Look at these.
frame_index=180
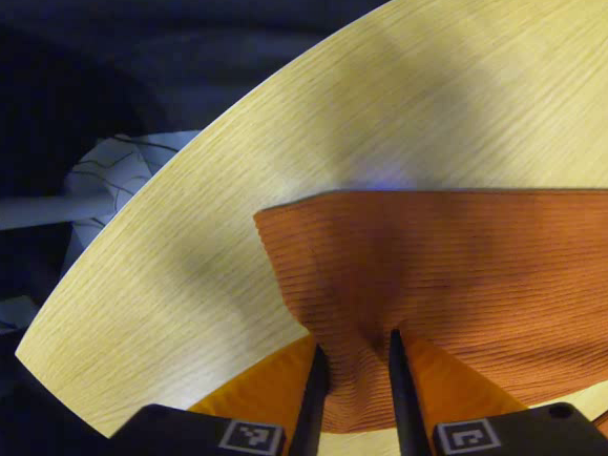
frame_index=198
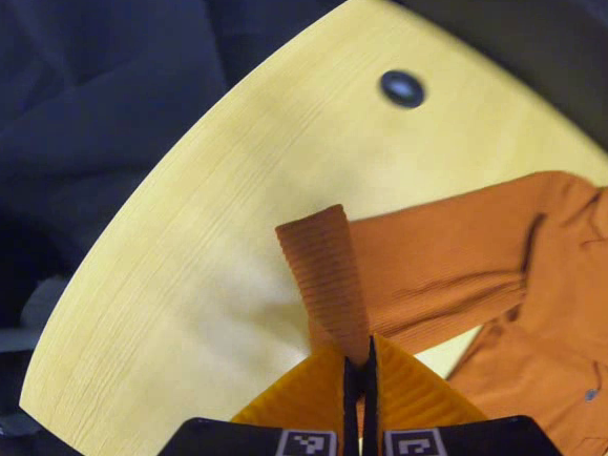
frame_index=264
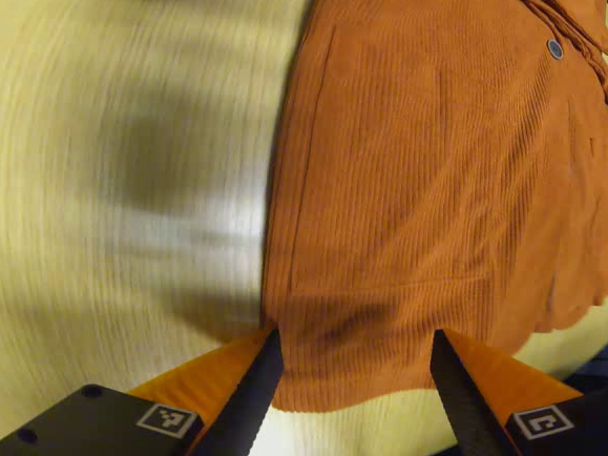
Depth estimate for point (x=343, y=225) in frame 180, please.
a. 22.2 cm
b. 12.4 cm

b

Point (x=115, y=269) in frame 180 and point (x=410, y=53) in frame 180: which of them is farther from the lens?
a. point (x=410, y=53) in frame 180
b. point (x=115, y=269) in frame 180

b

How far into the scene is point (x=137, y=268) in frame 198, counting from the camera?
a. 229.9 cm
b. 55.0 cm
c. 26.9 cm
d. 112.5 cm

c

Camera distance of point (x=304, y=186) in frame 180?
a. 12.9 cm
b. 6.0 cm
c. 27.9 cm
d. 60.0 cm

a

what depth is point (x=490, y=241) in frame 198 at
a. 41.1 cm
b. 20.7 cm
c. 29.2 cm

c

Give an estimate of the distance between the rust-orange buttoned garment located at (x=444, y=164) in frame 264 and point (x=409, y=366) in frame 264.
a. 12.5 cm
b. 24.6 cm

a

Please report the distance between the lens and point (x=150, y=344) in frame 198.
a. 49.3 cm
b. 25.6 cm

b

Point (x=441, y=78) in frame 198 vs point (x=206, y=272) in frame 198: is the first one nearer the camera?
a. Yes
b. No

b

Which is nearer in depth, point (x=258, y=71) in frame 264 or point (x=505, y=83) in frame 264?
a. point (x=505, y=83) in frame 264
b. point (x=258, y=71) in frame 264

b

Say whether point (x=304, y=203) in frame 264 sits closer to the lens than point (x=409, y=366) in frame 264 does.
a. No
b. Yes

b

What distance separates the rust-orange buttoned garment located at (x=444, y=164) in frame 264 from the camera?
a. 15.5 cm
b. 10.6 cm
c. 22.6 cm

a

